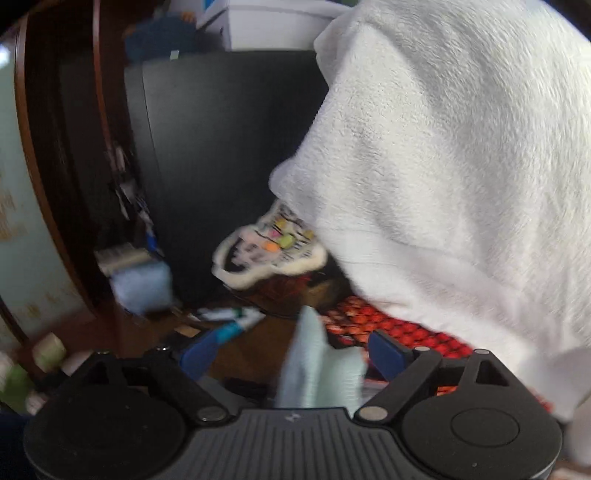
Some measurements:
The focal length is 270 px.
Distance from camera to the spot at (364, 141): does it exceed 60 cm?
no

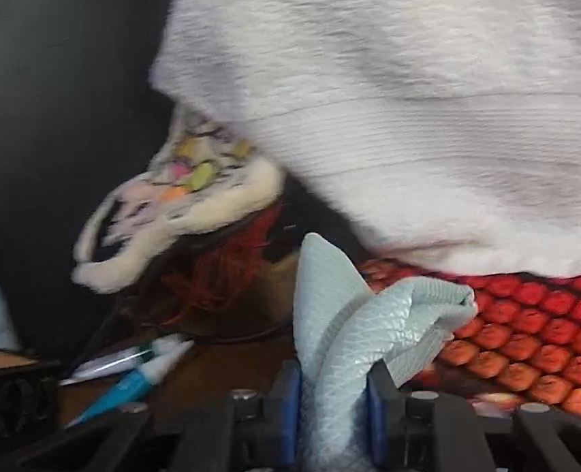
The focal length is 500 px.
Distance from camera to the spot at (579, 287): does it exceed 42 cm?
no

